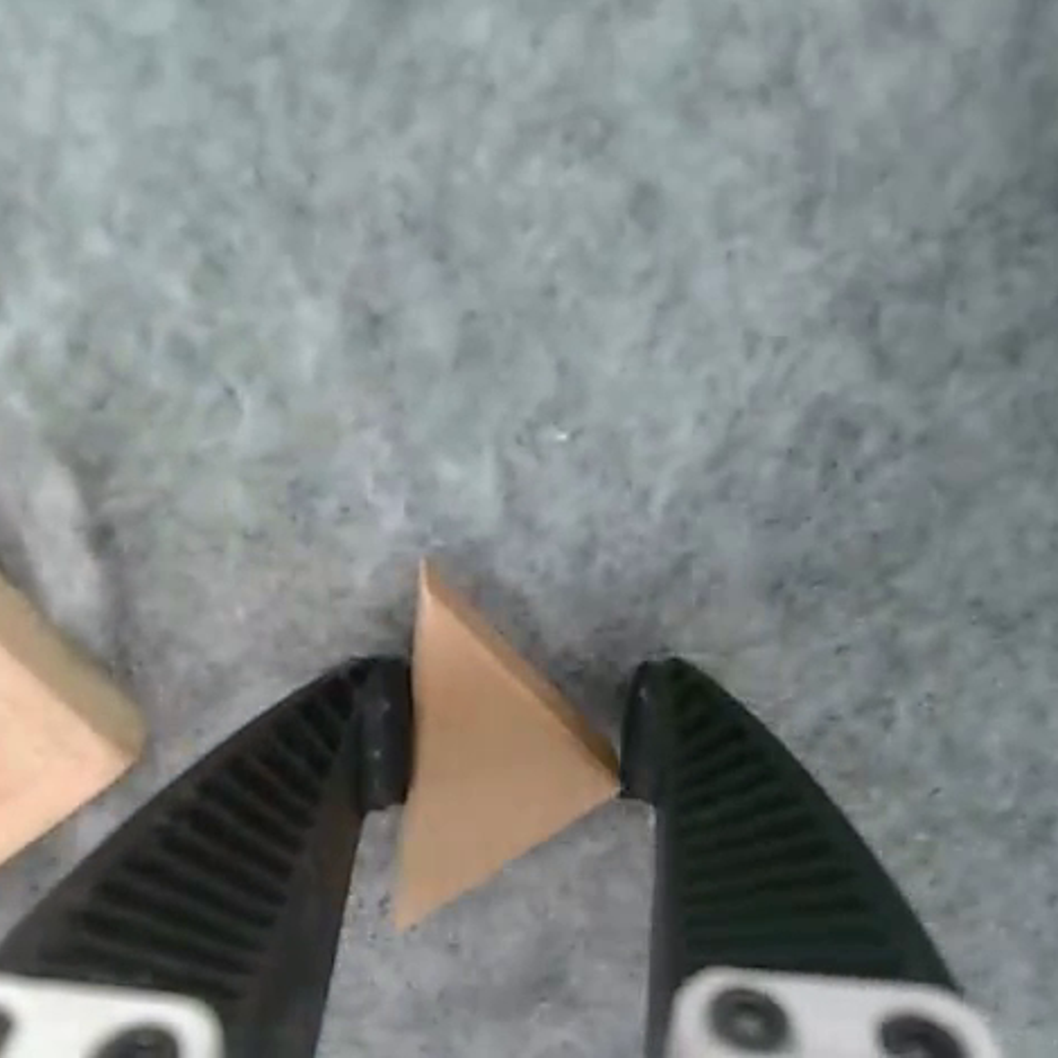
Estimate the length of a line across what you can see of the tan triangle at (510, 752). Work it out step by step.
Physical size ≈ 2.3 cm
Opposite edges: (414, 745), (616, 761)
Size in pixels = √((616 − 414)² + (761 − 745)²) = 203 px
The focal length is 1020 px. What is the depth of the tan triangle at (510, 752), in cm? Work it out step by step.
Distance from the camera = focal length × physical size ÷ size in pixels = 1020 × 2.3 ÷ 203 = 11.6 cm
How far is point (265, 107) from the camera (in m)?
0.09
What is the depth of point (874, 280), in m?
0.10
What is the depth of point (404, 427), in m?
0.10
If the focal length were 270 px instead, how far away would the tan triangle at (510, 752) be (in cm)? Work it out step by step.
Distance from the camera = focal length × physical size ÷ size in pixels = 270 × 2.3 ÷ 203 = 3.1 cm
